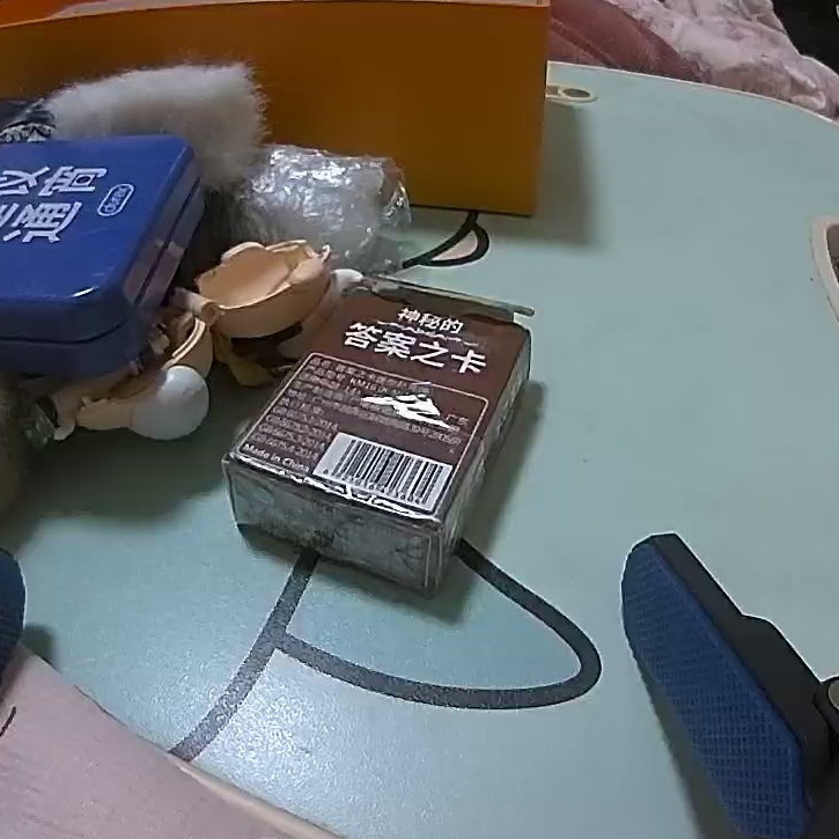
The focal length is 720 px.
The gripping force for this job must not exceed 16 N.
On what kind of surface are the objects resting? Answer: A pale green tabletop with dark printed lines
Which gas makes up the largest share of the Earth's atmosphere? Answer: Nitrogen
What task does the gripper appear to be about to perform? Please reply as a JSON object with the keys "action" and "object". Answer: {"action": "pick up", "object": "small dark brown box with a barcode"}
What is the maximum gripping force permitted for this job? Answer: 16 N
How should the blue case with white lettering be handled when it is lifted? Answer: Hold it by its sides, keeping it closed
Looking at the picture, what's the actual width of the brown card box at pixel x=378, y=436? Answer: Approx. 4.2 cm.
